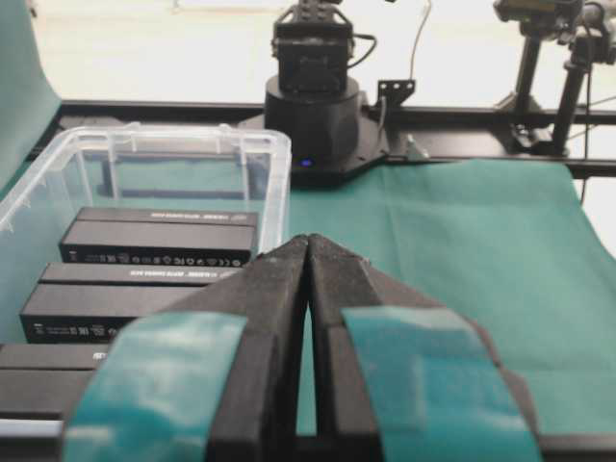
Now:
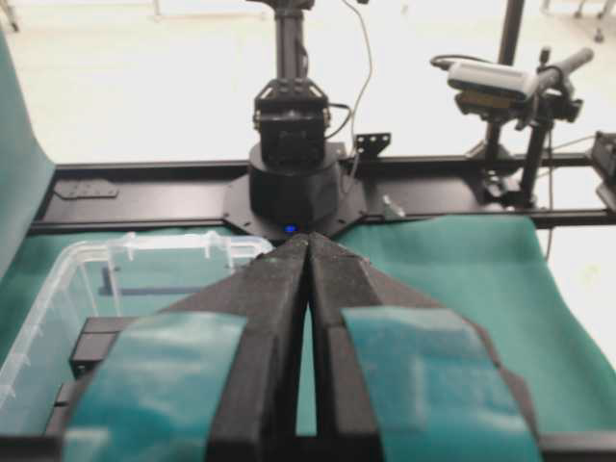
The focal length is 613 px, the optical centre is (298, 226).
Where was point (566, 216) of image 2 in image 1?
[603, 165]
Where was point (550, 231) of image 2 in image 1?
[584, 181]
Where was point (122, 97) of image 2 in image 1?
[137, 81]
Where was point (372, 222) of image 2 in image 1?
[394, 163]
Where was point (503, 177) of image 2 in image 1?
[534, 129]
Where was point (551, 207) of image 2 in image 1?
[586, 157]
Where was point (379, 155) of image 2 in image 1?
[402, 104]
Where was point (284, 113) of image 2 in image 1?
[305, 38]
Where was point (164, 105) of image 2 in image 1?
[178, 90]
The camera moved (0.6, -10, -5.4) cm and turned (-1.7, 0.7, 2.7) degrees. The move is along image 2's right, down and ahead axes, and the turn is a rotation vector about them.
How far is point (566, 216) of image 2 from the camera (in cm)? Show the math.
Same point in image 1: (603, 165)
Lens distortion: small
Corrected for the turn = (603, 165) rotated by (1.7, -0.7, -2.7) degrees = (591, 133)
Parallax in y = 133 - 216 = -83 px
Pixels from centre = 133 - 226 = -93 px
Depth = (focal length * move down - pixels from centre * move ahead) / parallax = (613 * (-10) - (-93) * (-5.4)) / (-83) = (-6130 - 502.2) / (-83) = -6632.2 / (-83) = 79.9 cm
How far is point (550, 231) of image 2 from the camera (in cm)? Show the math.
Same point in image 1: (584, 181)
Lens distortion: small
Corrected for the turn = (584, 181) rotated by (1.7, -0.7, -2.7) degrees = (573, 150)
Parallax in y = 150 - 231 = -81 px
Pixels from centre = 150 - 226 = -76 px
Depth = (focal length * move down - pixels from centre * move ahead) / parallax = (613 * (-10) - (-76) * (-5.4)) / (-81) = (-6130 - 410.4) / (-81) = -6540.4 / (-81) = 80.7 cm
